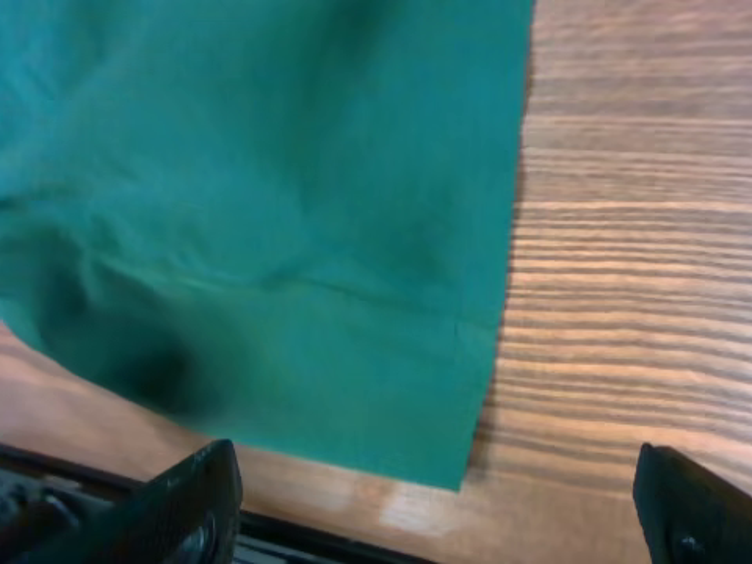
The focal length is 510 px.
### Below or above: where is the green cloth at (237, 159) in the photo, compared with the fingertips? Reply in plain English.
The green cloth at (237, 159) appears above the fingertips in the photo.

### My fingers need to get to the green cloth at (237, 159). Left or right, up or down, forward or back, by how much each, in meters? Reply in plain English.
Head 0.108 metres to the left, 0.021 metres up and 0.186 metres forward.

